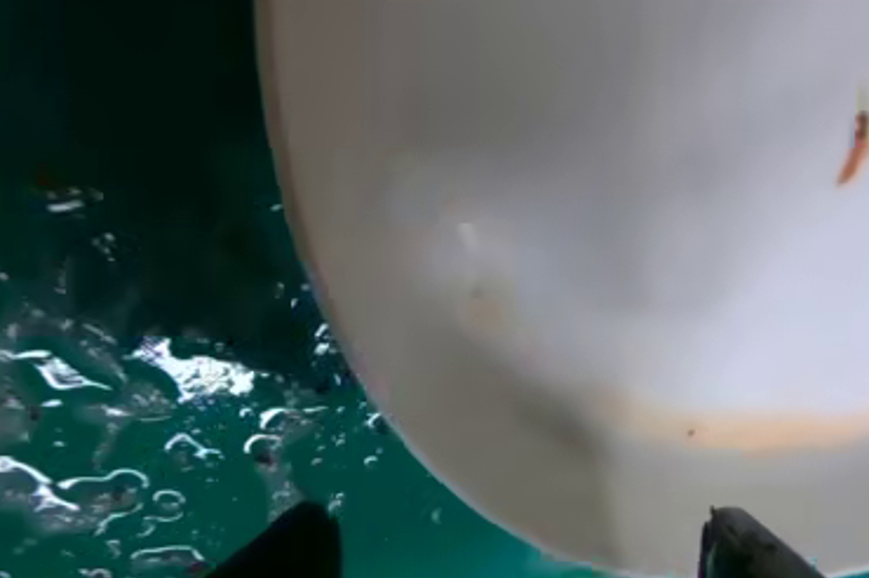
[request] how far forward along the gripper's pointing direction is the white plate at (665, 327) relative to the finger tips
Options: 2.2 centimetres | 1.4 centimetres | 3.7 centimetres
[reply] 3.7 centimetres
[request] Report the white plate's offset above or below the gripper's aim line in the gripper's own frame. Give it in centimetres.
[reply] Up by 0.9 centimetres
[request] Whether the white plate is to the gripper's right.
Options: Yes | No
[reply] Yes
